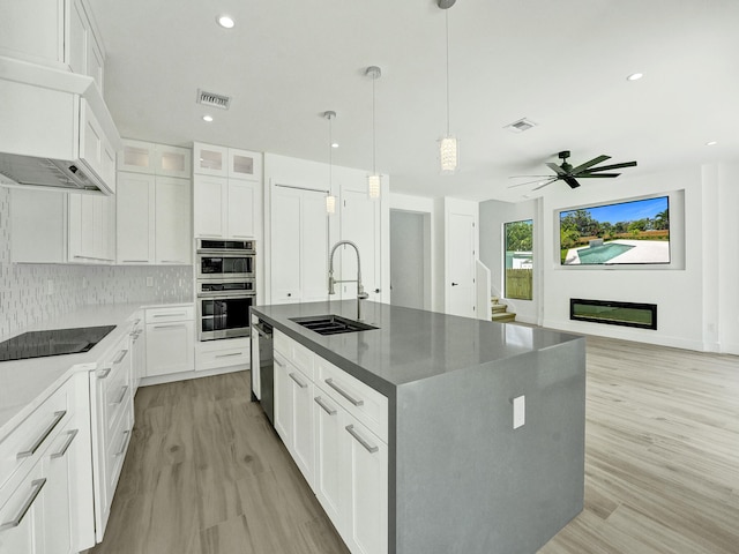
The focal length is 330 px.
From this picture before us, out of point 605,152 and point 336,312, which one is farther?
point 605,152

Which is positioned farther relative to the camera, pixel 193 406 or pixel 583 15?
pixel 193 406

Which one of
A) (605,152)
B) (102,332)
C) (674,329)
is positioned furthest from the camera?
(674,329)

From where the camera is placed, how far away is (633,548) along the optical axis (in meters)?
1.50

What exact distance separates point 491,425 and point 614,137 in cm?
422

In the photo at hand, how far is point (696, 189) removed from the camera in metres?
5.01

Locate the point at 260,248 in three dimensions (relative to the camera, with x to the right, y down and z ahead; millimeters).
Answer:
(-1402, -363, 4281)

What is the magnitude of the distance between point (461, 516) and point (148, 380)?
3767mm

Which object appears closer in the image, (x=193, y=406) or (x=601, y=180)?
(x=193, y=406)

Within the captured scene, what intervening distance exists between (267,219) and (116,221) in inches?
63.1

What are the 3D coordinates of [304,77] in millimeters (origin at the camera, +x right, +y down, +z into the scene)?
(-518, -1581, 2645)

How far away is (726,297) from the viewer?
16.0ft

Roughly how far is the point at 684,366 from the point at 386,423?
5078 mm

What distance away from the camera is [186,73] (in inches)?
102

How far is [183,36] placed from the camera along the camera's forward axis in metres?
2.18

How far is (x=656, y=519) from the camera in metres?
1.66

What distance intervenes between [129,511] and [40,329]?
121 centimetres

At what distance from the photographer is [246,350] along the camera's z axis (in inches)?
164

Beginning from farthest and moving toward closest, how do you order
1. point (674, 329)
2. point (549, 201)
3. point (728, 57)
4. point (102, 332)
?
1. point (549, 201)
2. point (674, 329)
3. point (728, 57)
4. point (102, 332)

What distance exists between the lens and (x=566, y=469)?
157cm

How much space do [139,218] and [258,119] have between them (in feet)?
5.92

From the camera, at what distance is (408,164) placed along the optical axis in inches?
191

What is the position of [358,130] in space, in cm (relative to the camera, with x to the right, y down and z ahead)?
(-12, -161, 367)
